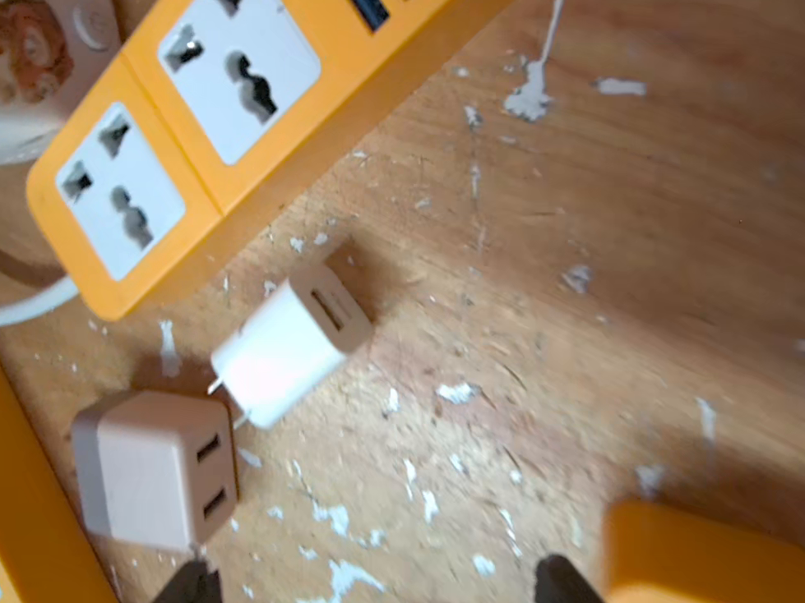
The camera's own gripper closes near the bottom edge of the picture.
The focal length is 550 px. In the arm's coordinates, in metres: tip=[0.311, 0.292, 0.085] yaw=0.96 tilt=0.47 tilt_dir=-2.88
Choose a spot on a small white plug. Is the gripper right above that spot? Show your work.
Small white plug: pixel (289, 343)
Where the gripper would land: (465, 427)
Offset right in the picture ≈ -0.041 m
Offset up in the picture ≈ 0.026 m
Picture right, in the arm's axes = (cos(yaw), sin(yaw)) = (cos(0.96), sin(0.96)) = (0.574, 0.819)
Picture up, in the arm's axes = (-sin(yaw), cos(yaw)) = (-0.819, 0.574)
Move = offset right × picture right + offset up × picture up = -0.041 × (0.574, 0.819) + 0.026 × (-0.819, 0.574) = (-0.045, -0.019) m
Goal = tip + move = (0.311, 0.292) + (-0.045, -0.019) = (0.266, 0.273) m
Distance to move = √((-0.045)² + (-0.019)²) = 0.049 m
Lined up (within 0.02 m)? 0.049 ≥ 0.02, so no
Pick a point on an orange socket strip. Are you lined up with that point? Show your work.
Orange socket strip: pixel (284, 39)
Where the gripper would land: (465, 427)
Offset right in the picture ≈ -0.037 m
Offset up in the picture ≈ 0.093 m
Picture right, in the arm's axes = (cos(yaw), sin(yaw)) = (cos(0.96), sin(0.96)) = (0.574, 0.819)
Picture up, in the arm's axes = (-sin(yaw), cos(yaw)) = (-0.819, 0.574)
Move = offset right × picture right + offset up × picture up = -0.037 × (0.574, 0.819) + 0.093 × (-0.819, 0.574) = (-0.097, 0.023) m
Goal = tip + move = (0.311, 0.292) + (-0.097, 0.023) = (0.214, 0.315) m
Distance to move = √((-0.097)² + 0.023²) = 0.100 m
Lined up (within 0.02 m)? 0.100 ≥ 0.02, so no
